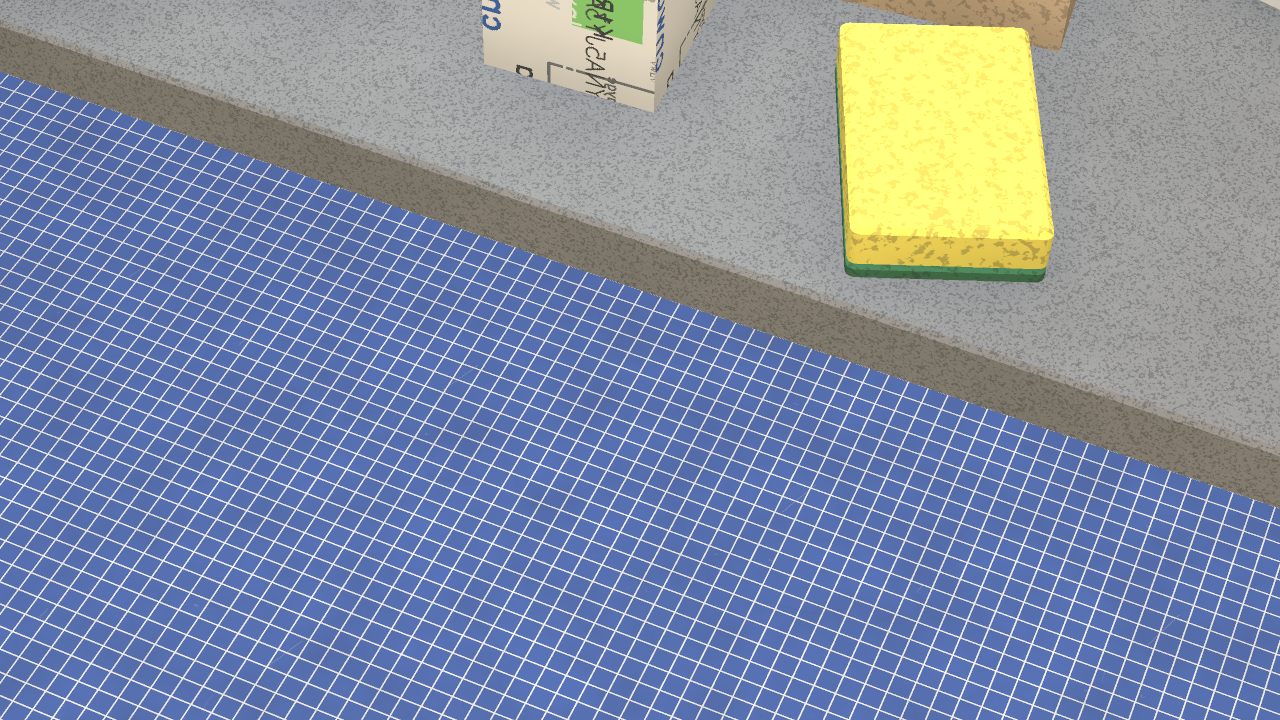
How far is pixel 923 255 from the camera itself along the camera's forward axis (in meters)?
0.832

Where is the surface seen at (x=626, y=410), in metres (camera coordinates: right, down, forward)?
(-0.011, 0.041, 1.940)

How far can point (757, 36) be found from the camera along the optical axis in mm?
924

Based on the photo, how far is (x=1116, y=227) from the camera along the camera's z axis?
2.827 feet

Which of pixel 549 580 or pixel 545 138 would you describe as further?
pixel 549 580

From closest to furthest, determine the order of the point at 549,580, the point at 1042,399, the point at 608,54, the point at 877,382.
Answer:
the point at 1042,399, the point at 608,54, the point at 549,580, the point at 877,382

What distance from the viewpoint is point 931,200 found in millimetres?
833

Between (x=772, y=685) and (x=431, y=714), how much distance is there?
10.04 inches

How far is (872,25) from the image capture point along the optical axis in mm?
892

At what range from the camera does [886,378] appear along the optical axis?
196.9 centimetres

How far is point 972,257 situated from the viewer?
833 mm

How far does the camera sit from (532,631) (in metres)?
1.798

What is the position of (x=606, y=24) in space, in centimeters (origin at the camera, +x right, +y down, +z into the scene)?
(-1.2, -12.3, 87.0)

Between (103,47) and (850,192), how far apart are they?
29.7cm

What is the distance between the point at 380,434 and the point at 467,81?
1038 mm

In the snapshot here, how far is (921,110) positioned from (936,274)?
2.56 inches

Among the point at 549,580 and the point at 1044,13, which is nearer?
the point at 1044,13
